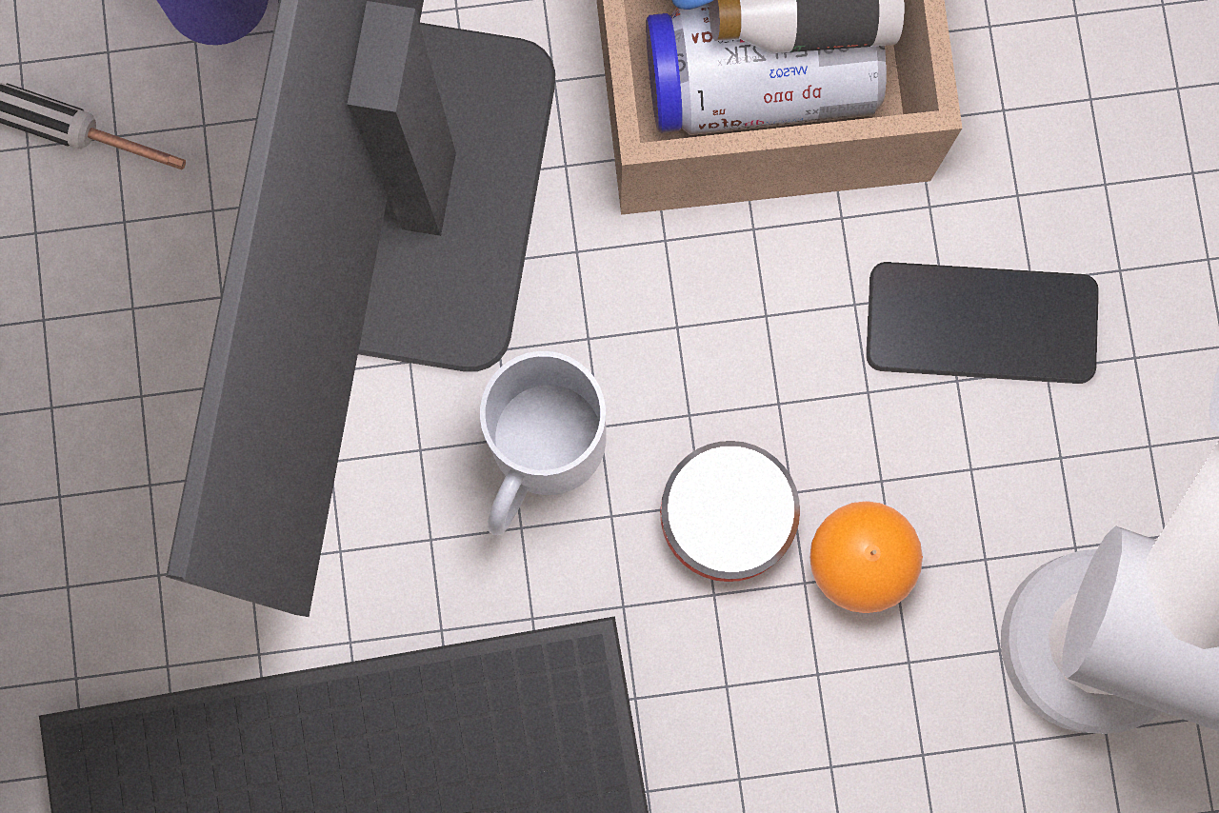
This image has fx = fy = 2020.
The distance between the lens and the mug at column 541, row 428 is 127 cm.
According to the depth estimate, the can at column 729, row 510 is 123 cm from the camera.
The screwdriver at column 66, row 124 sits 128 cm from the camera.
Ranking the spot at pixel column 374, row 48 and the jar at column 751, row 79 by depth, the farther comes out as the jar at column 751, row 79.
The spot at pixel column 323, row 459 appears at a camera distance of 113 cm.
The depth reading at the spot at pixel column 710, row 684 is 125 cm.
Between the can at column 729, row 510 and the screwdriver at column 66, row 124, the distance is 48 cm.
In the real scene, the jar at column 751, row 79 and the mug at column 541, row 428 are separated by 25 cm, point to point.
